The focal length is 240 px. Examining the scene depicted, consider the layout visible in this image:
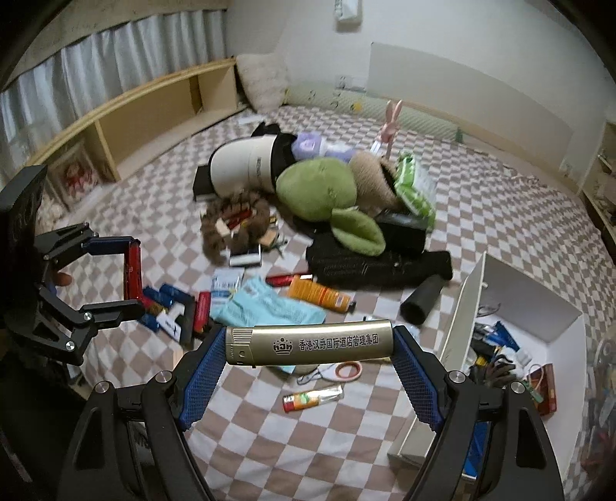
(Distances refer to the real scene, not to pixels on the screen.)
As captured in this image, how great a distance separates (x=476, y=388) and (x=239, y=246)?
16.76 inches

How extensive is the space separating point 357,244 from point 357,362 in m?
0.205

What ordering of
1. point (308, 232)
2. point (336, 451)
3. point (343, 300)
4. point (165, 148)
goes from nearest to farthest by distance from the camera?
point (336, 451), point (343, 300), point (308, 232), point (165, 148)

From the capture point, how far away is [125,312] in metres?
0.140

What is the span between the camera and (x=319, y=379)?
311 mm

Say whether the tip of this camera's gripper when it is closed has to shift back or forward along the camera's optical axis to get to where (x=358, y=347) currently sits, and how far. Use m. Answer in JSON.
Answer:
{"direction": "back", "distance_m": 0.021}

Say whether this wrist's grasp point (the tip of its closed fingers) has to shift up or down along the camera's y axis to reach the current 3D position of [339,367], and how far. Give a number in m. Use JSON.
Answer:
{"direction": "down", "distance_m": 0.109}

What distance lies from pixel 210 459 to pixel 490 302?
535mm

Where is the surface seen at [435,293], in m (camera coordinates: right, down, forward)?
(0.218, 0.048, 0.373)

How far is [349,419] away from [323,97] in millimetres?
1281

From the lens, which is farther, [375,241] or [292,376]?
[375,241]

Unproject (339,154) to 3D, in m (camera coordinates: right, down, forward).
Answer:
(0.077, -0.293, 0.580)

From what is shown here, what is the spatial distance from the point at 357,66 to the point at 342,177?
0.952m

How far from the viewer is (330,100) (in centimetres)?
98.4

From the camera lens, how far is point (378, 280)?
40.7cm

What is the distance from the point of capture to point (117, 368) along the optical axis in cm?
29.0

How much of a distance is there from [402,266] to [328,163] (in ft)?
0.852

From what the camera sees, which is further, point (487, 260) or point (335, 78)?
point (335, 78)

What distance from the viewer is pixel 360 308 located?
382 millimetres

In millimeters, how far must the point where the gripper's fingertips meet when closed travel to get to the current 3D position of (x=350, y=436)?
233

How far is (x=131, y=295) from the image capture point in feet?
0.490

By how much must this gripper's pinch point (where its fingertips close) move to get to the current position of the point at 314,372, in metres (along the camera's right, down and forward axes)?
(0.005, 0.116, 0.190)

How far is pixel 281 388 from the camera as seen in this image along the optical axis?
0.988 ft

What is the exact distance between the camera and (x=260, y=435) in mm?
251

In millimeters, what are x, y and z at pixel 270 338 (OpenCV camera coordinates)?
(-19, 35, 109)

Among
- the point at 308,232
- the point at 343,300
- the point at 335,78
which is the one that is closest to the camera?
the point at 343,300

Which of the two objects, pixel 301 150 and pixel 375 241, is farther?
pixel 301 150
